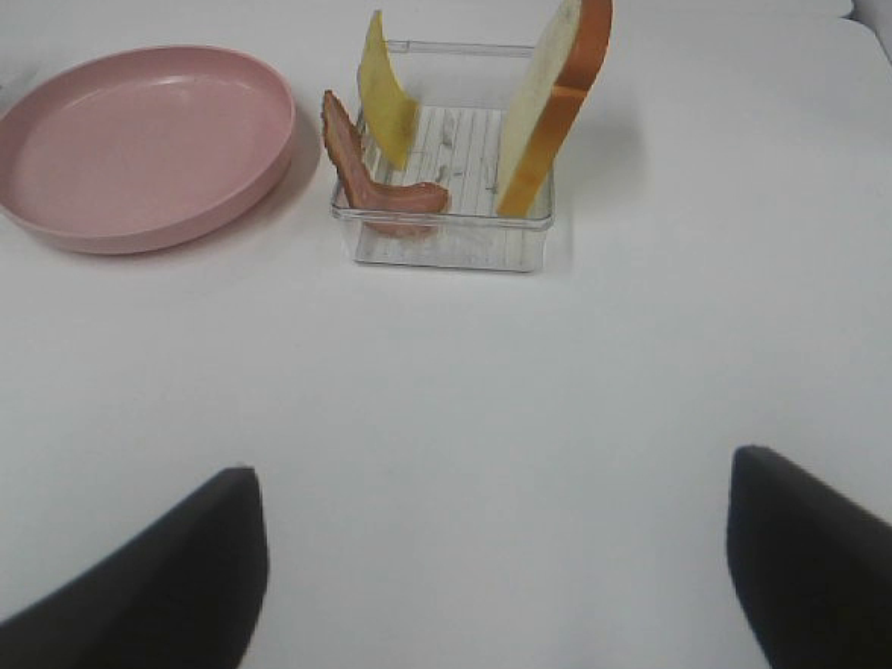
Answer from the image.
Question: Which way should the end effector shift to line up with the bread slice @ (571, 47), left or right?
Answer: From what I can see, right.

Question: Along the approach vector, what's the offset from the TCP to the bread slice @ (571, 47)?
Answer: Close to 0.345 metres.

